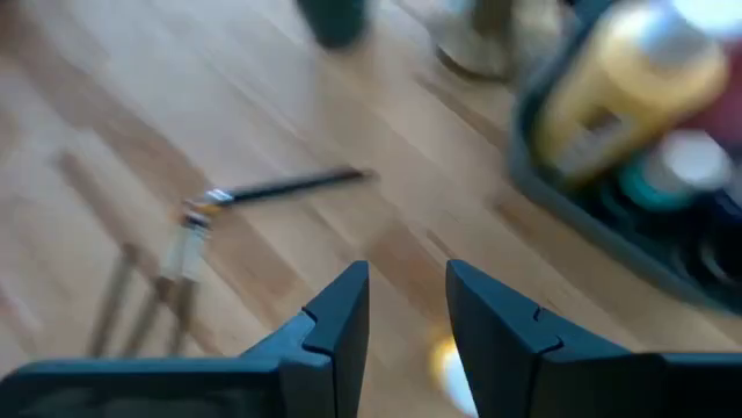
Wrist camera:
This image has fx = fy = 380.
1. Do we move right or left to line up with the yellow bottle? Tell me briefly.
Right, as far as I can tell.
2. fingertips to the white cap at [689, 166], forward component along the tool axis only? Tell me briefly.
That'd be 3.1 in.
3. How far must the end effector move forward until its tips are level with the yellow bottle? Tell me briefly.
Looks like 2.6 in.
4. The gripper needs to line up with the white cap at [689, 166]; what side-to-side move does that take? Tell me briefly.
Should be 5.5 in to the right.
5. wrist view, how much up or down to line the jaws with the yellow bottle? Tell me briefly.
Target offset 2.1 in up.
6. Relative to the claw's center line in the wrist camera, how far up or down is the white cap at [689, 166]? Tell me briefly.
About 0.5 in up.
